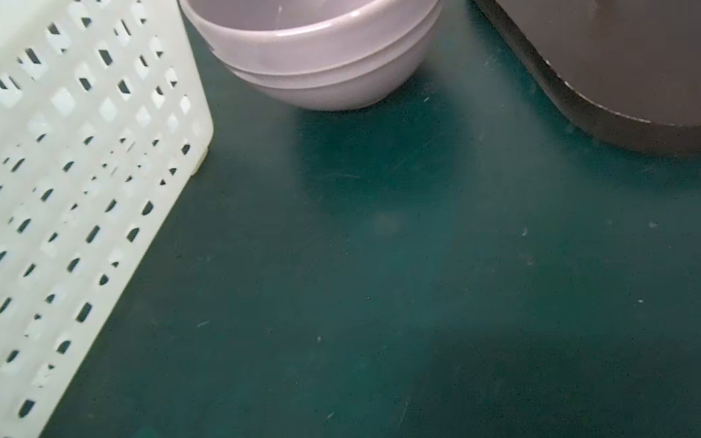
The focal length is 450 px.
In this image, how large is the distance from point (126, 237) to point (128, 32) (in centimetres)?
7.3

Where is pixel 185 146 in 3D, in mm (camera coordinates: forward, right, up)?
(231, -71, 31)

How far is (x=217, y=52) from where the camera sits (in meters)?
0.207

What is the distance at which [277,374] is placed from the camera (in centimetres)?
17.9

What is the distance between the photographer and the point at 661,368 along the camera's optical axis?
5.30 inches

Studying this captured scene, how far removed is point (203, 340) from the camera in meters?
0.196

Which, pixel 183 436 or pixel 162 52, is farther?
pixel 162 52

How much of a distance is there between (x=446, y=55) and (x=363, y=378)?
0.174 meters

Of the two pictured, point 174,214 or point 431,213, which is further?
point 174,214

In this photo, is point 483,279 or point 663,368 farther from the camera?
point 483,279

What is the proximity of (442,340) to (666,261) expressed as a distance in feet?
0.305

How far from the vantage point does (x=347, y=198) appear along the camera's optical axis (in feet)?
0.707

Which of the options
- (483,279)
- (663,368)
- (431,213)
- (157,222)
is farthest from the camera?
(157,222)

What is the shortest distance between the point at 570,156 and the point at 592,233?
4.1cm

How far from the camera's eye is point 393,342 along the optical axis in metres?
0.171

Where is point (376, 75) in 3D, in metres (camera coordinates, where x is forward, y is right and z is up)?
(0.209, 0.014, 0.061)

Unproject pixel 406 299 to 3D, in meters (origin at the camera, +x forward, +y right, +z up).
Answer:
(0.179, 0.023, -0.030)

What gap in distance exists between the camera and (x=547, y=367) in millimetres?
147

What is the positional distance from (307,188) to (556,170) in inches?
4.61

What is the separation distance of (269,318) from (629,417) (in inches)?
5.42

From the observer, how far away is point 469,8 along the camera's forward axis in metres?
0.274

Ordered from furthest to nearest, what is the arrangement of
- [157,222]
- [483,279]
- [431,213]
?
1. [157,222]
2. [431,213]
3. [483,279]

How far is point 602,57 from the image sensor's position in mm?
193
